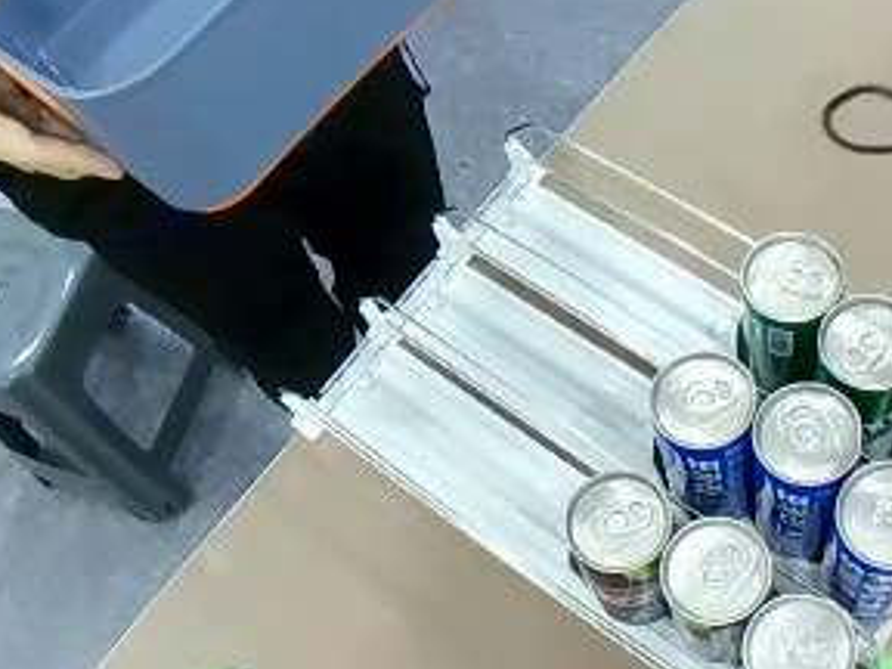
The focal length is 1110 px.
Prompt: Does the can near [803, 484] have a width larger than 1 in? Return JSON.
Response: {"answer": true}

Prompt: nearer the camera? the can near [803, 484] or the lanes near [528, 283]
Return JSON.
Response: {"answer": "can"}

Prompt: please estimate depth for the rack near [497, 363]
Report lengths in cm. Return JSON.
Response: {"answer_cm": 70.5}

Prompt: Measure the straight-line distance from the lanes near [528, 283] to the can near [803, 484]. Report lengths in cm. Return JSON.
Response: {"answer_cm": 28.3}

